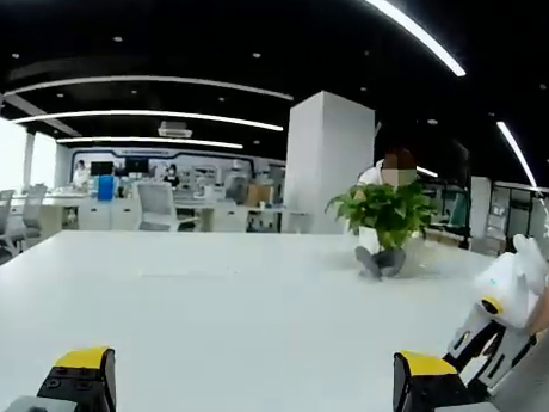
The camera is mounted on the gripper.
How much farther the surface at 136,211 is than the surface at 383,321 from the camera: 1.828m.
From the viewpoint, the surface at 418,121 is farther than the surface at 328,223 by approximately 0.507m.
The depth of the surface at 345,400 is 0.214m.
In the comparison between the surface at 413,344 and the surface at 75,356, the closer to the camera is the surface at 75,356.
